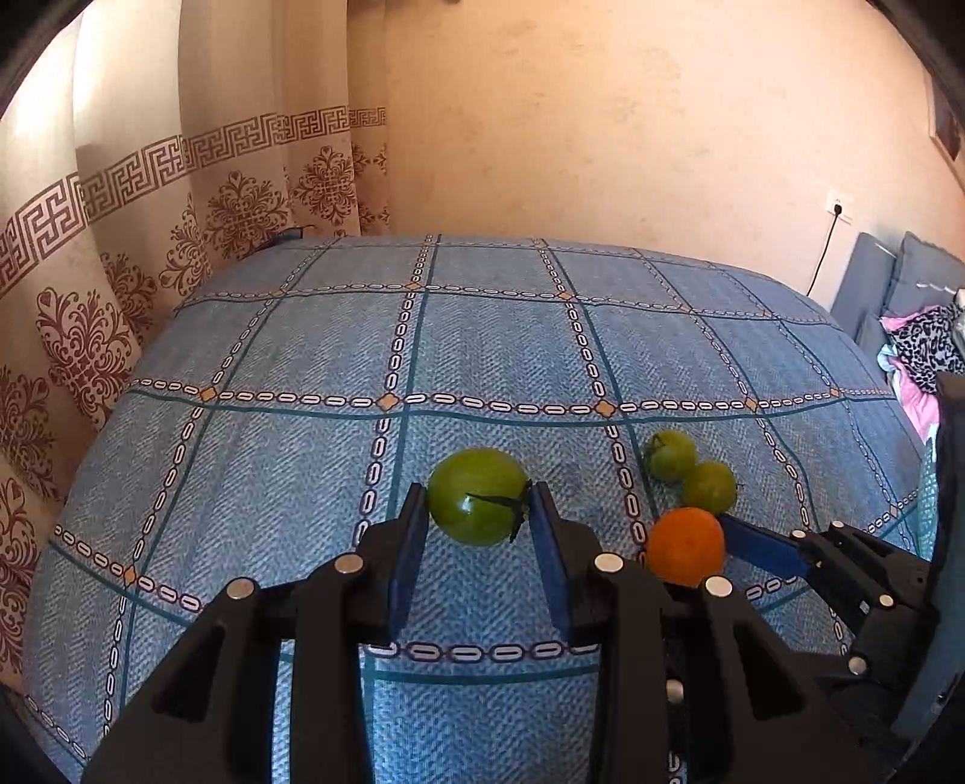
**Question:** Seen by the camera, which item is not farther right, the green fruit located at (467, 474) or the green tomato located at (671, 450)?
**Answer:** The green fruit.

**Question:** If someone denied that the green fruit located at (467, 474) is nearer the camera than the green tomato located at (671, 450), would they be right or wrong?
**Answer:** Wrong.

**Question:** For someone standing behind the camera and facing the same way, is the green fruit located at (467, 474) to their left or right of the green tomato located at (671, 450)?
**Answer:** Left.

